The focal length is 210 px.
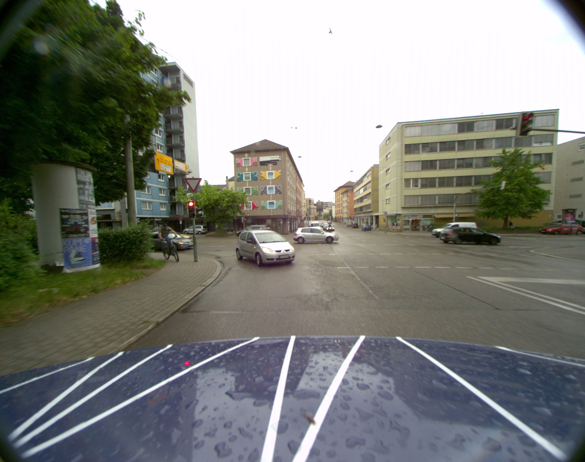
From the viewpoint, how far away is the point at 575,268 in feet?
26.1

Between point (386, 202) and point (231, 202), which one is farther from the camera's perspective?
point (386, 202)

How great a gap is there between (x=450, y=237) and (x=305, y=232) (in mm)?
12123

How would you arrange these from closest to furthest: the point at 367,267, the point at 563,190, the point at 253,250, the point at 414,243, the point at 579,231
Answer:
the point at 367,267 → the point at 253,250 → the point at 414,243 → the point at 579,231 → the point at 563,190

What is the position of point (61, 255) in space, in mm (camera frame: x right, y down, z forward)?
(-6384, 607, 5655)

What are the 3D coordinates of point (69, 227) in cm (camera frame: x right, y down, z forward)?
(-630, -17, 576)

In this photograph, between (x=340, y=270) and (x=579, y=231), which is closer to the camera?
(x=340, y=270)

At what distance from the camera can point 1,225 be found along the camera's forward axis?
35.2ft

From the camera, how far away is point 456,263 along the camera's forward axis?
8.94 m

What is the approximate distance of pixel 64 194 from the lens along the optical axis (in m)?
5.67

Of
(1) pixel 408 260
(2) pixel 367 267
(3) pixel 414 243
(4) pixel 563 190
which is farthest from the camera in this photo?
(4) pixel 563 190

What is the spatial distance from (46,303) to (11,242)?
146 centimetres

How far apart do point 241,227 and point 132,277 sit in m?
34.3

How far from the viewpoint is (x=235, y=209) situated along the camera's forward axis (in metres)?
31.7

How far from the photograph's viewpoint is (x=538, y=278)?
6223 mm

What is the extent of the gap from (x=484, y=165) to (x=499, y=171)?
376cm

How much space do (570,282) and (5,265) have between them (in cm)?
1378

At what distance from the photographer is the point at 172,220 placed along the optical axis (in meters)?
41.6

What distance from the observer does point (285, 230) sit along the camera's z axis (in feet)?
128

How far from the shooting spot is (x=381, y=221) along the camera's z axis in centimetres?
4744

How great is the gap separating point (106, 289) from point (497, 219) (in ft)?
164

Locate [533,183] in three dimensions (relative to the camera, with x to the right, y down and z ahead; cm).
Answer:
(3344, -698, 2865)

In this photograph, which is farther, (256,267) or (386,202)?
(386,202)
